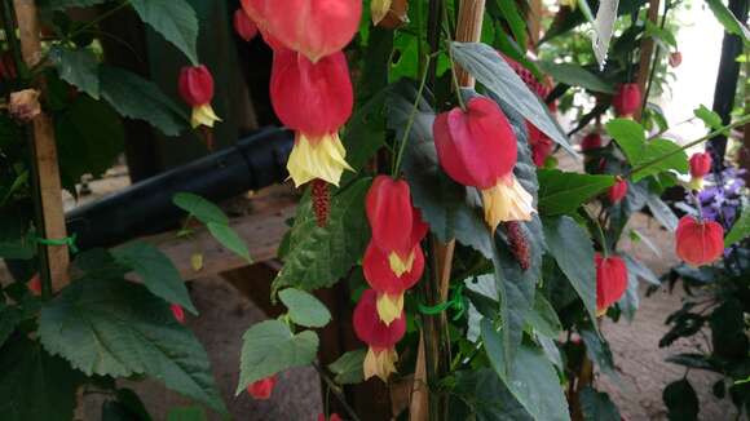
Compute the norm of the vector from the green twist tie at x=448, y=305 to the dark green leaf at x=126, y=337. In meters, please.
0.143 m

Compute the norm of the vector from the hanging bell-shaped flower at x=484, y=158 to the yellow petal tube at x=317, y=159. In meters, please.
0.051 m

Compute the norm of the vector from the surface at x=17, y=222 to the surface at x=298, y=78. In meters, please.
0.226 m

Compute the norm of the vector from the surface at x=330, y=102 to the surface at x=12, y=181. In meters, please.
0.233 m

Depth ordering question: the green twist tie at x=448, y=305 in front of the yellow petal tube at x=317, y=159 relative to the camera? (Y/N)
N

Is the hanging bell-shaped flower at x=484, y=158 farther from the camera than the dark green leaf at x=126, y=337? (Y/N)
N

